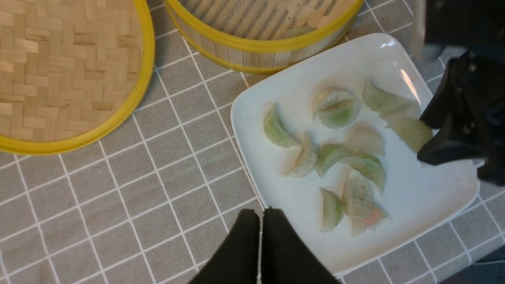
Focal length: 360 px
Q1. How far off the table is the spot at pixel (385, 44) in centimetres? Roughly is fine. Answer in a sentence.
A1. Relative to the table, the height of the spot at pixel (385, 44) is 2 centimeters.

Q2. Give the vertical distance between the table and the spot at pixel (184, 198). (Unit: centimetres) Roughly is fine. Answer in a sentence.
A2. The spot at pixel (184, 198) is 0 centimeters above the table.

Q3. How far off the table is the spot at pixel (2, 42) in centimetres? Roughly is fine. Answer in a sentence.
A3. Relative to the table, the height of the spot at pixel (2, 42) is 3 centimeters.

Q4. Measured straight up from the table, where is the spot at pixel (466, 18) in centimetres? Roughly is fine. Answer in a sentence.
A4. The spot at pixel (466, 18) is 23 centimeters above the table.

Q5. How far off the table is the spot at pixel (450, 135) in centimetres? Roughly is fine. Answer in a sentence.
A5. Measured up from the table, the spot at pixel (450, 135) is at 15 centimeters.

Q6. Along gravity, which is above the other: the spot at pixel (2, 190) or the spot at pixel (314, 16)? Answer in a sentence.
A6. Of the spot at pixel (2, 190) and the spot at pixel (314, 16), the spot at pixel (314, 16) is higher.

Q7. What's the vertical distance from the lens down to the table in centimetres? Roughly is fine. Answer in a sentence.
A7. The camera is 42 centimeters above the table.

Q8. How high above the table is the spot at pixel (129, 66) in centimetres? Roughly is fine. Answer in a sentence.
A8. The spot at pixel (129, 66) is 2 centimeters above the table.

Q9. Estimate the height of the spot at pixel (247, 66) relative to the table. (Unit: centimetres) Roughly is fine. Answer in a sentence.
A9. Measured up from the table, the spot at pixel (247, 66) is at 2 centimeters.

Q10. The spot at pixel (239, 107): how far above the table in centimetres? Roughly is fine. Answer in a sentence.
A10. The spot at pixel (239, 107) is 2 centimeters above the table.

